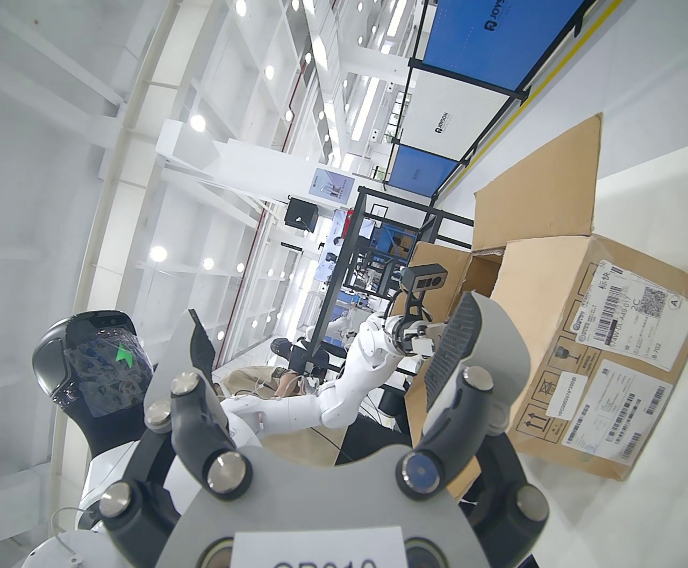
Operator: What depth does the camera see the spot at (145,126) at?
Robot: 104.0 in.
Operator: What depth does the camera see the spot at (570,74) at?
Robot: 67.3 in.
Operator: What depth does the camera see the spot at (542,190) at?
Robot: 12.0 in.
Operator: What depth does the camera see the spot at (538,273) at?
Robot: 11.7 in.
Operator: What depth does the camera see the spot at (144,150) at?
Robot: 105.1 in.
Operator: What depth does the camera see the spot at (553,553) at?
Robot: 11.9 in.
